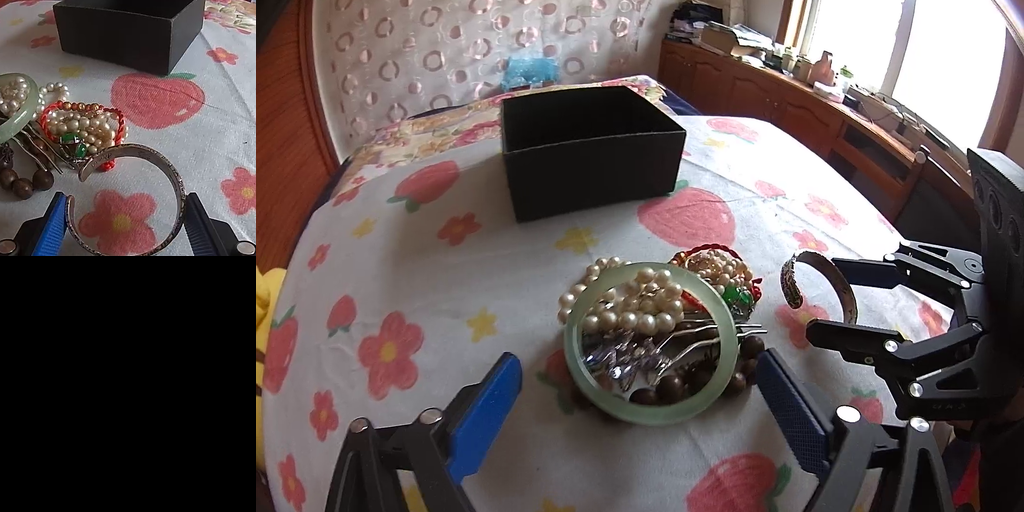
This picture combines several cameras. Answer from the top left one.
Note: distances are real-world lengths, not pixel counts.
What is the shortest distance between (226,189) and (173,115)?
0.236ft

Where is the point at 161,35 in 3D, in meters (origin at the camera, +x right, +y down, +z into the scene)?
(0.028, -0.077, 0.198)

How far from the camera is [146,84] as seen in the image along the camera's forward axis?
0.722 ft

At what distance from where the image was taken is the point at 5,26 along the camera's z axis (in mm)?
352

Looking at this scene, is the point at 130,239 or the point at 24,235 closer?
the point at 24,235

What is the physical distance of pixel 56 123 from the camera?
0.166 metres

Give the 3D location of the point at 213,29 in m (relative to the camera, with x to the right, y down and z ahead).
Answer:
(0.115, -0.132, 0.305)

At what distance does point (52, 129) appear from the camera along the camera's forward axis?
0.540 feet

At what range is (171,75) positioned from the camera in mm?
228

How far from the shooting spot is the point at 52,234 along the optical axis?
0.093m

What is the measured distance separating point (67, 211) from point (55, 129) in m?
0.064

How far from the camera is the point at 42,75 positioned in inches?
9.44

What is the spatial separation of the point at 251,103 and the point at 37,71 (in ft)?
0.682

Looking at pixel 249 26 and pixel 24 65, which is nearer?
pixel 24 65

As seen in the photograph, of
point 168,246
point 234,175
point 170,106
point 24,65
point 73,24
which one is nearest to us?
point 168,246

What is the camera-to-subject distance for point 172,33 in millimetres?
196

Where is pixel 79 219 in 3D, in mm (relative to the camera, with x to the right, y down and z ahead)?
(-28, 52, 136)

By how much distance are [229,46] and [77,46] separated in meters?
0.174

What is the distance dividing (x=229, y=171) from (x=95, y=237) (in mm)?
94

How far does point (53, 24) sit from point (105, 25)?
0.155 metres

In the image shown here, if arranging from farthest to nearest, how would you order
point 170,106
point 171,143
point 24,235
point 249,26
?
point 249,26 → point 170,106 → point 171,143 → point 24,235

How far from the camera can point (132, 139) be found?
0.177 metres

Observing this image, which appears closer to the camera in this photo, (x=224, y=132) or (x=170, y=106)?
(x=224, y=132)
